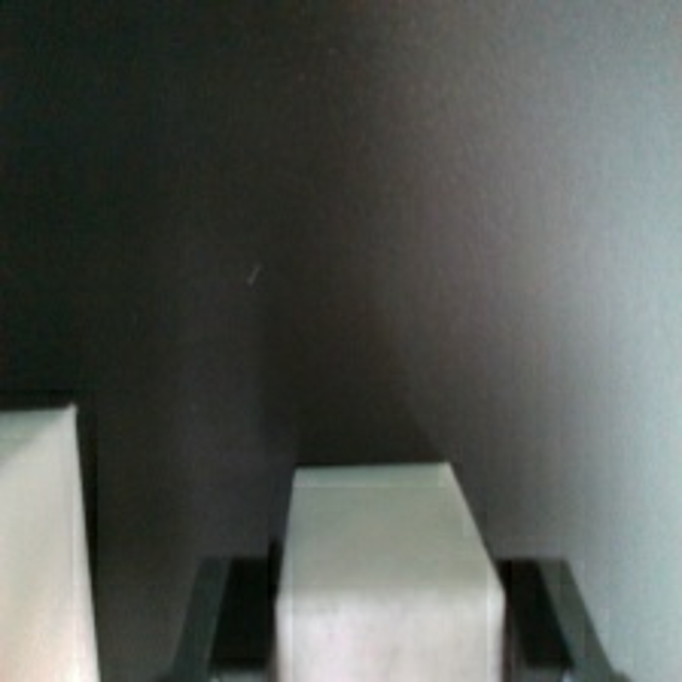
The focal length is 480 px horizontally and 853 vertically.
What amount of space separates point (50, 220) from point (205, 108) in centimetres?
3.1

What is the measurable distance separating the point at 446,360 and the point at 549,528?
2.9 centimetres

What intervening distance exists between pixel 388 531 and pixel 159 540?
0.160 feet

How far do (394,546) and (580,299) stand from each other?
5.0 cm

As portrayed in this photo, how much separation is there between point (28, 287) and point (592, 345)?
10.9 centimetres

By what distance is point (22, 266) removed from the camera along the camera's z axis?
0.297 feet

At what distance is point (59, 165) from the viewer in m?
0.090

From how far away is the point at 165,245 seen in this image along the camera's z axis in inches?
3.59

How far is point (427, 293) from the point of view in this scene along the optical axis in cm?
9.3

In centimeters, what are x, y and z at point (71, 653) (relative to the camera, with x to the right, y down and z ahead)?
(-5.1, 3.3, 8.9)

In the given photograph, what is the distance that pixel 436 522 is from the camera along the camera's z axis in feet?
0.250

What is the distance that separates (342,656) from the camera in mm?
64

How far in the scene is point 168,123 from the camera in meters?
0.090

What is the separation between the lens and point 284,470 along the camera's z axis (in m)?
0.095

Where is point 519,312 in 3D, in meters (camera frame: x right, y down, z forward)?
(0.034, -0.003, 0.094)

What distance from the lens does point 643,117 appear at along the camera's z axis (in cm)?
9.2

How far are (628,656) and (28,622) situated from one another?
11.3 centimetres

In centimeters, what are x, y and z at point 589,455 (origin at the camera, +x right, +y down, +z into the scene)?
(4.9, 1.4, 9.7)
